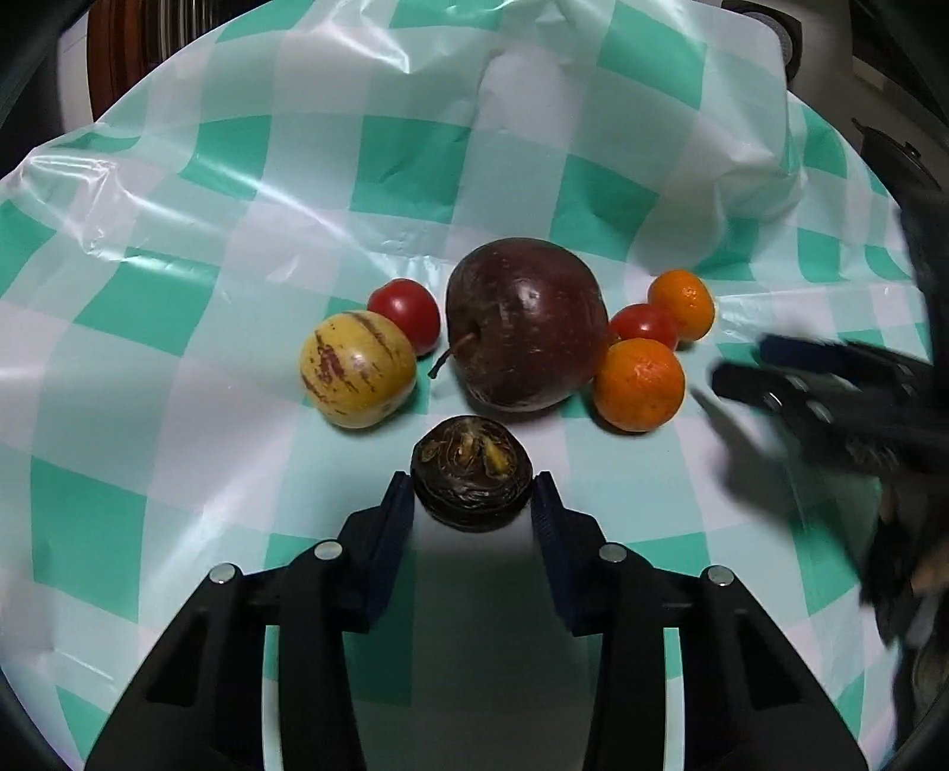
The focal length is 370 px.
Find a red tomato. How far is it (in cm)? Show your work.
Position in the image: (403, 300)
Edge pixels: (383, 286), (438, 338)
Apparent size = √((438 - 383)² + (338 - 286)²) = 76 px
Actual size ≈ 3.4 cm
Distance = focal length × actual size / apparent size = 370 × 3.4 / 76 = 16.6 cm
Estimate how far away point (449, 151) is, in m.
0.16
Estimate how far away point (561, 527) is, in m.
0.09
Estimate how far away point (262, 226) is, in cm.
14.8
